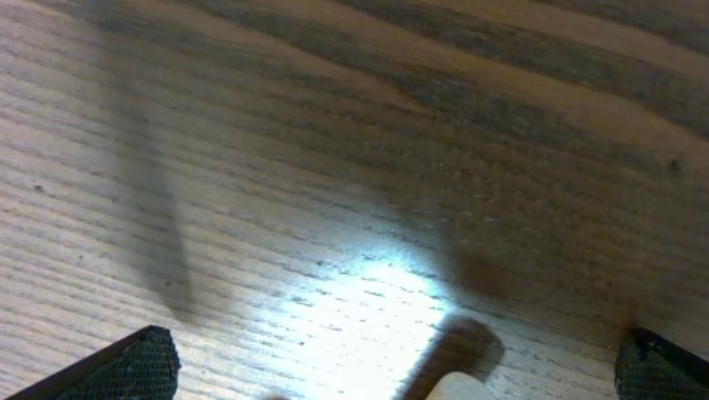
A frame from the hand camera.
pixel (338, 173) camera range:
90 millimeters
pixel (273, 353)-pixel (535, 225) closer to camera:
pixel (535, 225)
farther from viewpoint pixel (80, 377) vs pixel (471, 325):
pixel (471, 325)
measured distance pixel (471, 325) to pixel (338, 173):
43 millimeters
